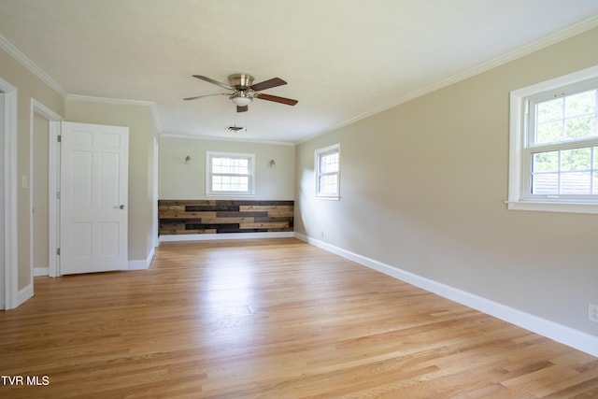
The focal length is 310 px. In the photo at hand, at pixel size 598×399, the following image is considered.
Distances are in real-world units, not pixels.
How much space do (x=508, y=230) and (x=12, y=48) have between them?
4773 mm

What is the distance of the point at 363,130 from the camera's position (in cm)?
498

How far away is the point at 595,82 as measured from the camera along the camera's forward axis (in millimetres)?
2285

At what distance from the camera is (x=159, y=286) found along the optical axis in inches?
146

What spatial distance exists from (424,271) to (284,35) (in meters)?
3.03

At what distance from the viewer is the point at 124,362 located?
204cm

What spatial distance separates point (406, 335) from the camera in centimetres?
250

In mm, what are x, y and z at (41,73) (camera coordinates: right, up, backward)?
(-2784, 1364, -3303)

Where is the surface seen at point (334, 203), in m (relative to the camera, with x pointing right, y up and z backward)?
(0.68, -0.07, -5.93)

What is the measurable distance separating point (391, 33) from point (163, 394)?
9.66 ft

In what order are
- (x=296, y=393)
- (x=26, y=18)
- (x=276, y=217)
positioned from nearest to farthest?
1. (x=296, y=393)
2. (x=26, y=18)
3. (x=276, y=217)

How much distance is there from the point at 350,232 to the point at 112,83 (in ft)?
13.3

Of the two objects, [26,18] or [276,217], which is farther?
[276,217]

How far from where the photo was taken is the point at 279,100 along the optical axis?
11.2 feet

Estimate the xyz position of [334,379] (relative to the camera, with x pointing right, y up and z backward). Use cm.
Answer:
(22, -112, -190)

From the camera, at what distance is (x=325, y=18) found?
225cm

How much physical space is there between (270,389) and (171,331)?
1.14m

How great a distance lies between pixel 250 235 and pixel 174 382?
5763 mm

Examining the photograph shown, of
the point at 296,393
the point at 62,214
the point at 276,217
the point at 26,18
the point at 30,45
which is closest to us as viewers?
the point at 296,393

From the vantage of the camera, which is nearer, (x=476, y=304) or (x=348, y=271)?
(x=476, y=304)

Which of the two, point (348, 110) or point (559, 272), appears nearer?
point (559, 272)

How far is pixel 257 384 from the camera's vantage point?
6.05ft

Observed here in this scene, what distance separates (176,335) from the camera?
7.98 feet
